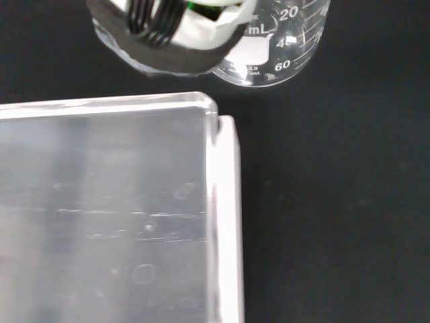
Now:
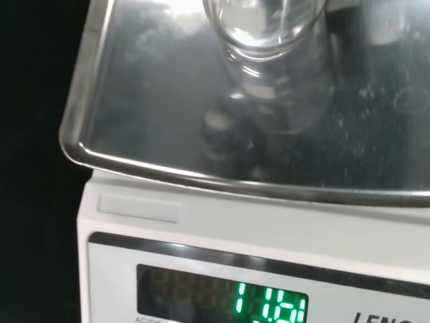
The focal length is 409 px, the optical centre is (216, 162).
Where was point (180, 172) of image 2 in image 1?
out of view
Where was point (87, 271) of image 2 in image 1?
out of view
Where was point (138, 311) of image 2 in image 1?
out of view
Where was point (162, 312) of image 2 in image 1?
out of view
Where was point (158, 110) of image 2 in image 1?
out of view
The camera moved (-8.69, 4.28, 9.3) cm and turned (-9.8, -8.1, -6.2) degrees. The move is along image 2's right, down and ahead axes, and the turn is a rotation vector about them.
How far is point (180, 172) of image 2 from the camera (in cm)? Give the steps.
Same point in image 1: out of view, so can't triangulate
Depth by eye ~ 16.7 cm
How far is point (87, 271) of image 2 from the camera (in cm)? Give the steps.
Same point in image 1: out of view, so can't triangulate
Depth by eye ~ 19.7 cm
